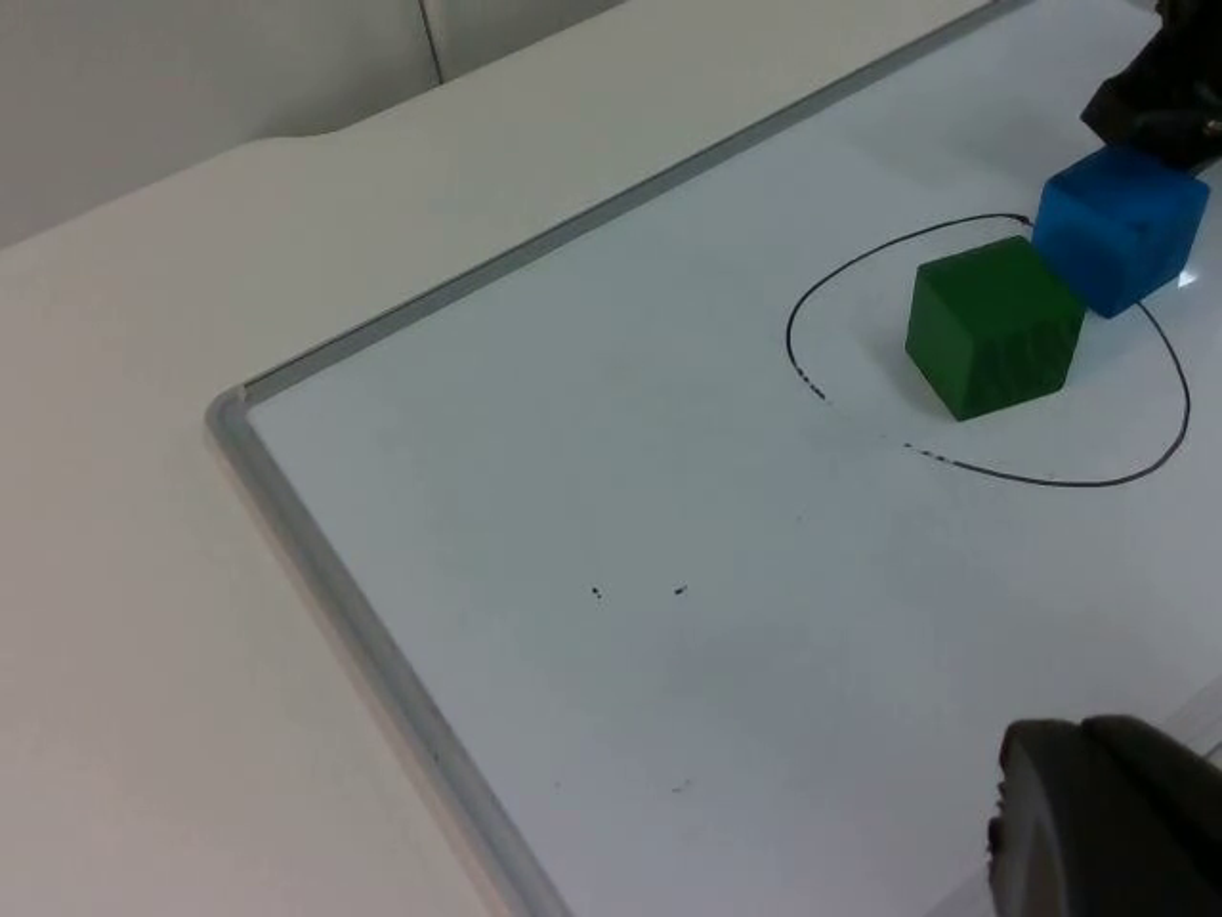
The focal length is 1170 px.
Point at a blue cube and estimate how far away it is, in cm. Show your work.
Location: (1123, 226)
Edges: (1085, 158), (1164, 284)
Size in the image = √((1164 − 1085)² + (284 − 158)²) = 149 px
Physical size ≈ 6.8 cm
Distance = focal length × physical size ÷ size in the image = 1170 × 6.8 ÷ 149 = 53.4 cm
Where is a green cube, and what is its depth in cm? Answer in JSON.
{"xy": [995, 323], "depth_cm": 46.4}
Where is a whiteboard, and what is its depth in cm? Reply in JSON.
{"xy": [631, 499], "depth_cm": 49.2}
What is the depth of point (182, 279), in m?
0.62
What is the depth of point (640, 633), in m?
0.45
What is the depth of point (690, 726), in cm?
42.0
